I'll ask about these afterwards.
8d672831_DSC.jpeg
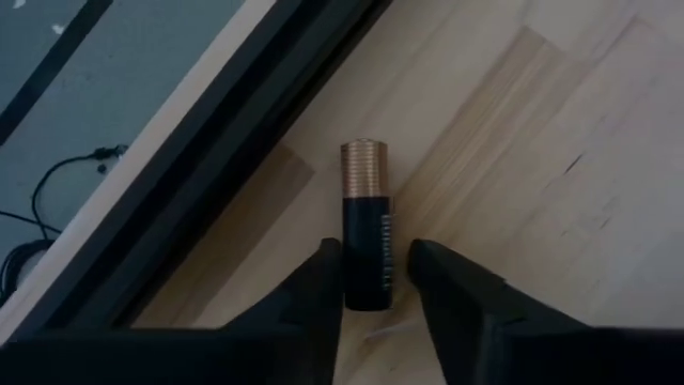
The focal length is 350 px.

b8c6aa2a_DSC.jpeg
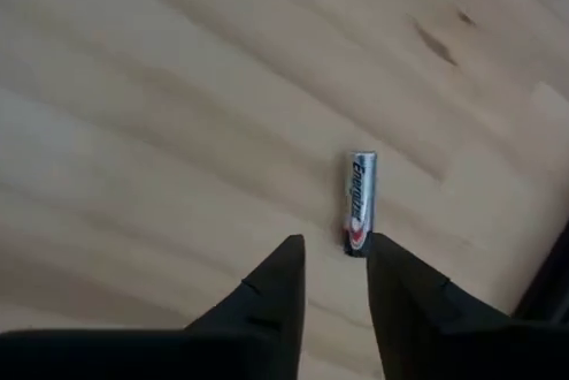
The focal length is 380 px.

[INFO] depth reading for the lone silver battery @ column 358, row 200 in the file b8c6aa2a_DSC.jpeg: 0.180 m
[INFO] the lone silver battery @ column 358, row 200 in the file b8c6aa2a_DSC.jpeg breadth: 0.013 m
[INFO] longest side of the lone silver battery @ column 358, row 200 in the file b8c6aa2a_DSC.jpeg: 0.052 m
